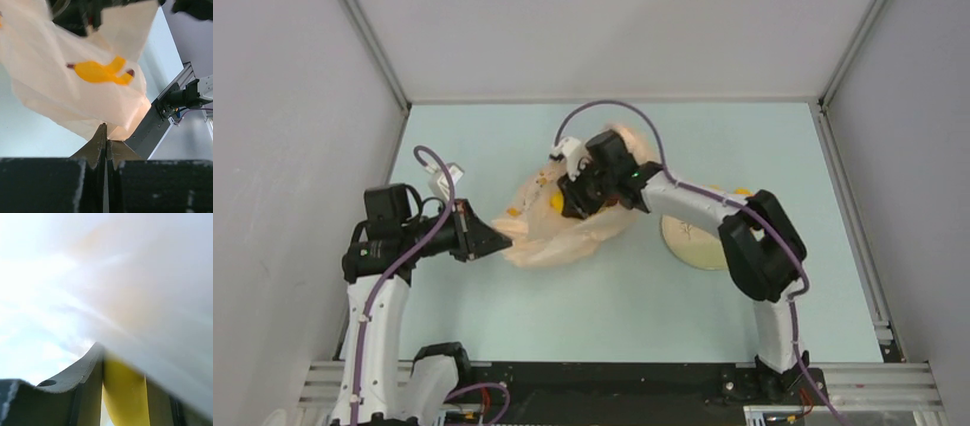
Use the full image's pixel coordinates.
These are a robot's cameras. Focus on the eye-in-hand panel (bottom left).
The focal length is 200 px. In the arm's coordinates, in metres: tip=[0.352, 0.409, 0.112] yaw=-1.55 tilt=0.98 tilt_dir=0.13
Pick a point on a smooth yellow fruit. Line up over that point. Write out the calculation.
Smooth yellow fruit: pixel (124, 403)
Where the gripper would land: (138, 343)
Error right in the image: about 0.004 m
Error up in the image: about -0.034 m
Image right, in the arm's axes = (cos(yaw), sin(yaw)) = (cos(-1.55), sin(-1.55)) = (0.021, -1.000)
Image up, in the arm's axes = (-sin(yaw), cos(yaw)) = (1.000, 0.021)
Move = error right * image right + error up * image up = 0.004 * (0.021, -1.000) + (-0.034) * (1.000, 0.021) = (-0.034, -0.005) m
New position = tip + move = (0.352, 0.409) + (-0.034, -0.005) = (0.318, 0.404) m
Length of the move = sqrt((-0.034)^2 + (-0.005)^2) = 0.034 m
Lined up before moving (within 0.02 m)? 0.034 >= 0.02, so no
